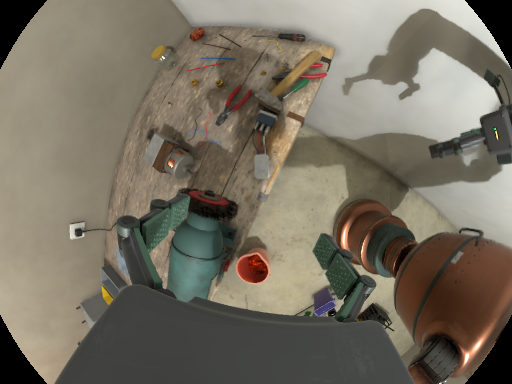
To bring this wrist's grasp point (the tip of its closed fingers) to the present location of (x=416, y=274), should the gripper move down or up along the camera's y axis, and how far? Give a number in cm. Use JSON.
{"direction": "down", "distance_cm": 21.9}

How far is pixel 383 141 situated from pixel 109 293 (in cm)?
184.2

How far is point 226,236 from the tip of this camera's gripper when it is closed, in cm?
32.4

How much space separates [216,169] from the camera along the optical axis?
1.579ft

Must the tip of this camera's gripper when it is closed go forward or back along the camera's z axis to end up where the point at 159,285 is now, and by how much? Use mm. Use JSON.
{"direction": "back", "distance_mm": 111}

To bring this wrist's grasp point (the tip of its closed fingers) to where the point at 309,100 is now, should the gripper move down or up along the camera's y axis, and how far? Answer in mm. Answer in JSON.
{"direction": "up", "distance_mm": 293}

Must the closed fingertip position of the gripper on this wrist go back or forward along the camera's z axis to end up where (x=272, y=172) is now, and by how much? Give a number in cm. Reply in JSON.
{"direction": "forward", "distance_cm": 28.1}

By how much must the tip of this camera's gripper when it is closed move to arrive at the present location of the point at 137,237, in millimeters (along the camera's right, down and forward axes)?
(-63, -10, -92)

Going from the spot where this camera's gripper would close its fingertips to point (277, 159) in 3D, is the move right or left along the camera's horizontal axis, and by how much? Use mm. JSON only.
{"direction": "right", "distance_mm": 58}

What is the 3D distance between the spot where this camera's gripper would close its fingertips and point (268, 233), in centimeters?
126.6

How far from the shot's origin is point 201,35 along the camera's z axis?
47.5 cm

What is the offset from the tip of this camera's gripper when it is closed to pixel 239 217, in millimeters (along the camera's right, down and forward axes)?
(-45, 37, 304)

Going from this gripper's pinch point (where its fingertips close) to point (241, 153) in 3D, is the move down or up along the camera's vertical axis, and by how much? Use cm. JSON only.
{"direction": "up", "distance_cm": 14.2}

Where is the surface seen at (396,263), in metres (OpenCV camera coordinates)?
(0.646, 0.329, 0.549)

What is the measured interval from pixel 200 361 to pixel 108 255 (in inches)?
41.60

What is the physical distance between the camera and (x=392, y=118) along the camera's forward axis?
55.7 cm

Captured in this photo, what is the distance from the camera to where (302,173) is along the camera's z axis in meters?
1.317

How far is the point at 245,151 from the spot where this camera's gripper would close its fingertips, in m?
0.330

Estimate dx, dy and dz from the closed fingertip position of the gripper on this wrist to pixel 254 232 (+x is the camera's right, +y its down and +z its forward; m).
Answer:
(-0.011, 0.307, 1.247)

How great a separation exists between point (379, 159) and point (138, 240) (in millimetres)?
1436
